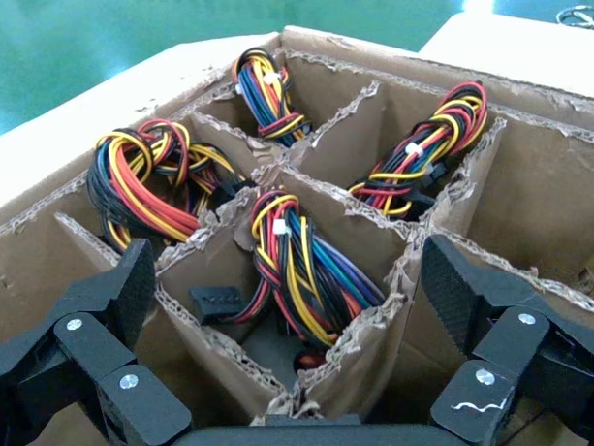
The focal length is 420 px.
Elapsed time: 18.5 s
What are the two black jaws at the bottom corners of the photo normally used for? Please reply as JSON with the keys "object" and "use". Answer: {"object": "gripper jaws", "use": "grasping and holding objects"}
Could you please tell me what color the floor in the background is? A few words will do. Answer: Green, with a shiny finish
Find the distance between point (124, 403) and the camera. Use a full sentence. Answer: Relative to the camera, point (124, 403) sits at a depth of 77 mm.
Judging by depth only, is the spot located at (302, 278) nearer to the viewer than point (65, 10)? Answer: Yes.
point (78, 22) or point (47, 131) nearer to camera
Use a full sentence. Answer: In the comparison between point (78, 22) and point (47, 131), the closer to the camera is point (47, 131).
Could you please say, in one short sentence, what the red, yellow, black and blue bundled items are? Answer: They are bundles of electrical cables.
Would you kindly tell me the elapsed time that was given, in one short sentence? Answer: The elapsed time given is 18.5 s.
